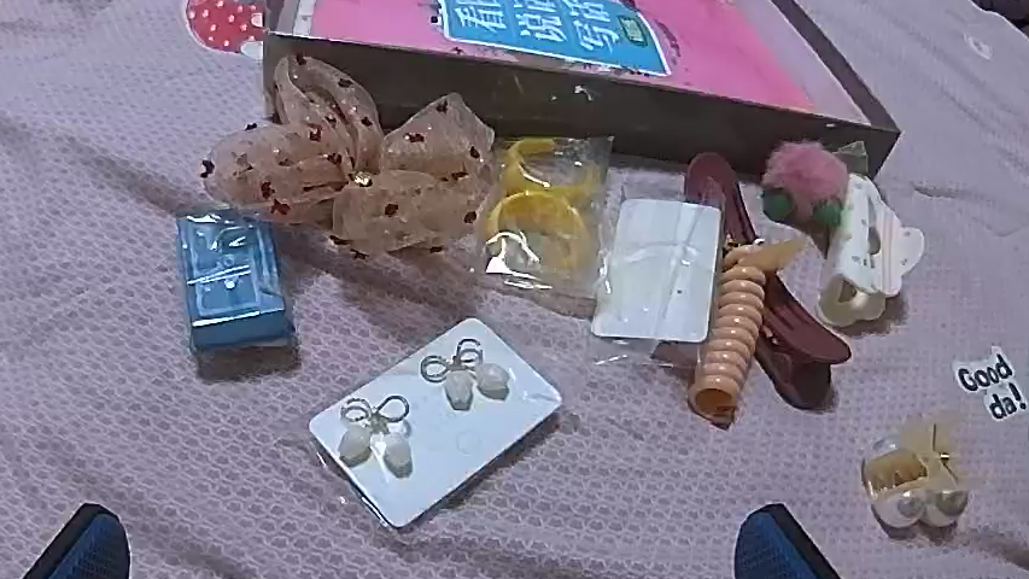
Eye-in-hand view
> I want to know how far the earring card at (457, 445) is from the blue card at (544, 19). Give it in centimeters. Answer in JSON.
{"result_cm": 27.1}
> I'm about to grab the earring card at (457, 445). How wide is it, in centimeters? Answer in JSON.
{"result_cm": 4.0}
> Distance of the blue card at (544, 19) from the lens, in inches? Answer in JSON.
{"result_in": 15.0}
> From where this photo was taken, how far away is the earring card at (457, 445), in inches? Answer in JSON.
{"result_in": 7.9}
